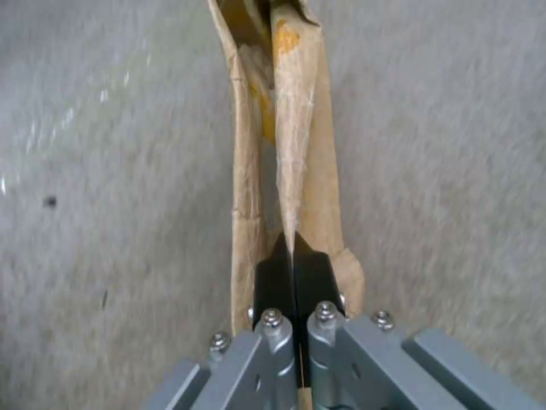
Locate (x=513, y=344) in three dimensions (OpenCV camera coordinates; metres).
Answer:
(0.160, 0.072, 0.184)

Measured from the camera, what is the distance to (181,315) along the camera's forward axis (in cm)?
20.4

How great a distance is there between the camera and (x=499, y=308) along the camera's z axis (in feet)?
0.624

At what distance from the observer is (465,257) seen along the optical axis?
20.2cm

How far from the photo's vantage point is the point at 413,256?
204mm

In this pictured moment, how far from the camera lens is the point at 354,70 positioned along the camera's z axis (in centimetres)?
25.5

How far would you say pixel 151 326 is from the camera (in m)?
0.203

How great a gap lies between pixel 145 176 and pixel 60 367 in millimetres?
121

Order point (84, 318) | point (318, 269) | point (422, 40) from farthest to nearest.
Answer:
point (422, 40), point (84, 318), point (318, 269)

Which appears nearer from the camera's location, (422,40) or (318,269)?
(318,269)

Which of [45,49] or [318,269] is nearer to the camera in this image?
[318,269]

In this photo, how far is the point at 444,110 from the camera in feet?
0.778

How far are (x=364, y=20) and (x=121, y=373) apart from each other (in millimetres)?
307

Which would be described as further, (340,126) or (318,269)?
(340,126)

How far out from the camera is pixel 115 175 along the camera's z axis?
0.242 m

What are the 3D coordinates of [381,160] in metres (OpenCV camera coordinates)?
(0.089, -0.025, 0.228)

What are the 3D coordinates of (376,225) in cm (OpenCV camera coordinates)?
(7.9, 1.4, 21.3)

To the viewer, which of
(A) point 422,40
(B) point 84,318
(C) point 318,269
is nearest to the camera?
(C) point 318,269

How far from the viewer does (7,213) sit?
23.8cm

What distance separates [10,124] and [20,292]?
129mm

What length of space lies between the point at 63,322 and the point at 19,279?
50mm

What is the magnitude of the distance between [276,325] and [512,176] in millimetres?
233

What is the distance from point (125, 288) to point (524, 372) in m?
0.278
